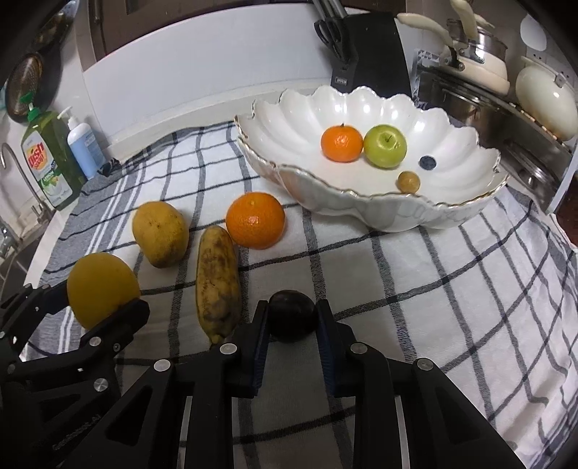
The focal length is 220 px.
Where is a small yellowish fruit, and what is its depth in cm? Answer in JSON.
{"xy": [409, 181], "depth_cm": 18.7}
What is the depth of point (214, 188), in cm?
23.8
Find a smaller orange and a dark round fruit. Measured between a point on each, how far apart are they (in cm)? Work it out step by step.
Smaller orange: at (341, 143), depth ~ 21.6 cm
Dark round fruit: at (292, 315), depth ~ 11.2 cm
Offset in the image plane ~ 15.7 cm
Depth offset = 21.6 - 11.2 = 10.4 cm
Distance = sqrt(offset in the image plane**2 + depth offset**2) = sqrt(15.7**2 + 10.4**2) = 18.8 cm
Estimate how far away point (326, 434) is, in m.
0.093
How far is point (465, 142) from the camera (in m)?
0.195
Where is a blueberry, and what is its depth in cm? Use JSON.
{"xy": [427, 161], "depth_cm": 22.1}
